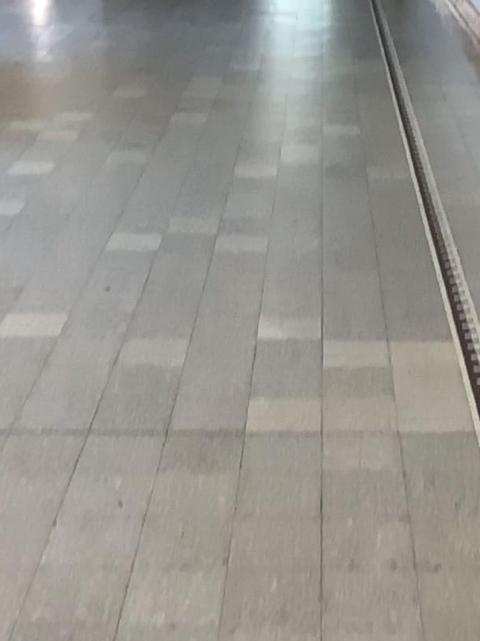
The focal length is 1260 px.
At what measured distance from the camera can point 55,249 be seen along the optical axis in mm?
4572

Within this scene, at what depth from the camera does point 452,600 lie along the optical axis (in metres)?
2.64

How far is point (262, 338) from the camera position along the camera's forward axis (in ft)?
12.7

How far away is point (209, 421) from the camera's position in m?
3.38

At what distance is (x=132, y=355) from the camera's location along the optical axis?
3.78m

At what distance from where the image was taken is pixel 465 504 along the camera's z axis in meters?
2.96

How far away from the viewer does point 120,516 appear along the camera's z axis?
2952 mm
